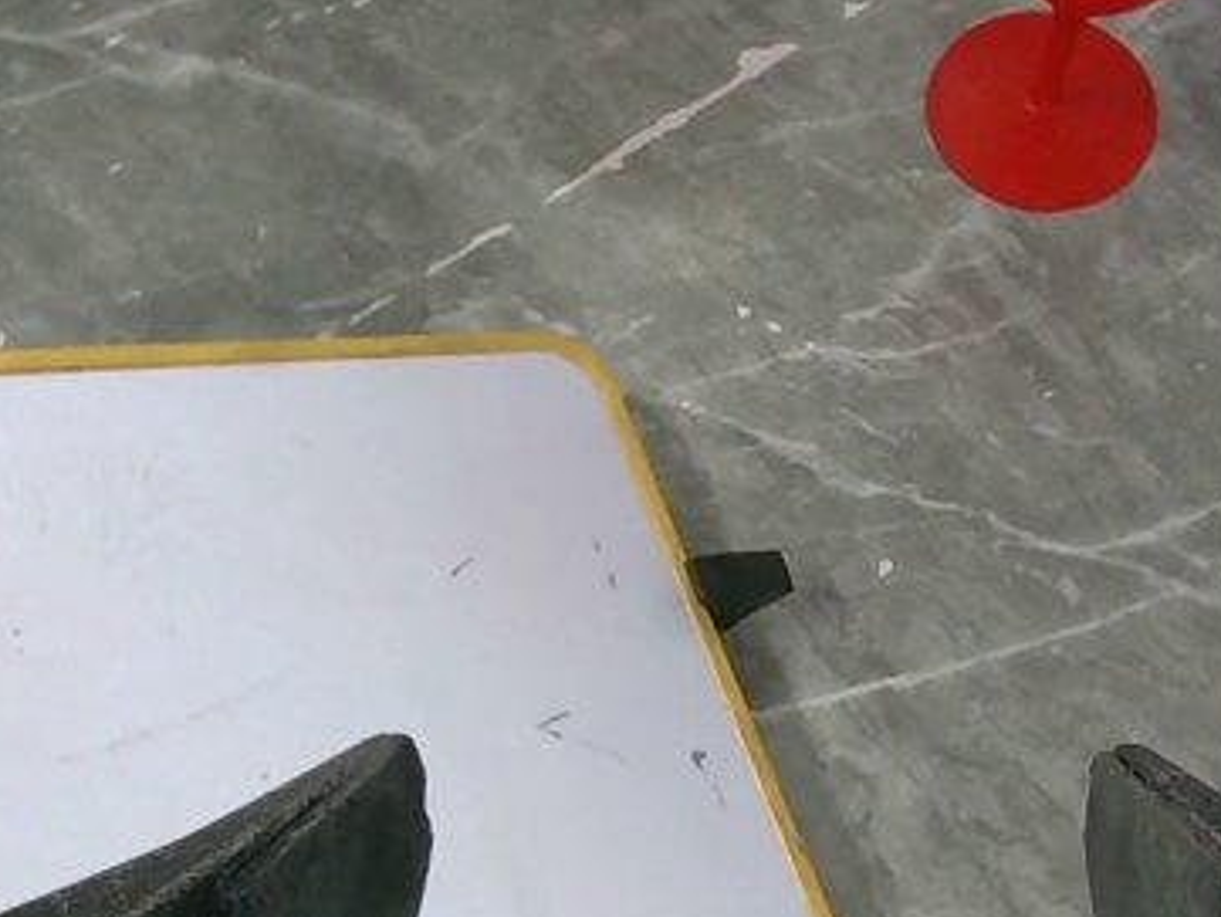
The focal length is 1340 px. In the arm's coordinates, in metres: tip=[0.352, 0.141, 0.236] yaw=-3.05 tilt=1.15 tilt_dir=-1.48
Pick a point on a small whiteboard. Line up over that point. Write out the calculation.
Small whiteboard: at (49, 607)
Where the gripper would land: (794, 881)
Error right in the image ~ -0.155 m
Error up in the image ~ 0.048 m
Image right, in the arm's axes = (cos(yaw), sin(yaw)) = (cos(-3.05), sin(-3.05)) = (-0.996, -0.091)
Image up, in the arm's axes = (-sin(yaw), cos(yaw)) = (0.091, -0.996)
Move = error right * image right + error up * image up = -0.155 * (-0.996, -0.091) + 0.048 * (0.091, -0.996) = (0.159, -0.034) m
Target = tip + move = (0.352, 0.141) + (0.159, -0.034) = (0.511, 0.107) m
Distance to move = sqrt(0.159**2 + (-0.034)**2) = 0.163 m
Lined up before the move (within 0.02 m)? 0.163 >= 0.02, so no
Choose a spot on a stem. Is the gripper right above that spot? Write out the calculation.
Stem: at (1063, 38)
Where the gripper would land: (794, 881)
Error right in the image ~ 0.076 m
Error up in the image ~ 0.241 m
Image right, in the arm's axes = (cos(yaw), sin(yaw)) = (cos(-3.05), sin(-3.05)) = (-0.996, -0.091)
Image up, in the arm's axes = (-sin(yaw), cos(yaw)) = (0.091, -0.996)
Move = error right * image right + error up * image up = 0.076 * (-0.996, -0.091) + 0.241 * (0.091, -0.996) = (-0.054, -0.247) m
Target = tip + move = (0.352, 0.141) + (-0.054, -0.247) = (0.298, -0.106) m
Distance to move = sqrt((-0.054)**2 + (-0.247)**2) = 0.253 m
Lined up (within 0.02 m)? 0.253 >= 0.02, so no
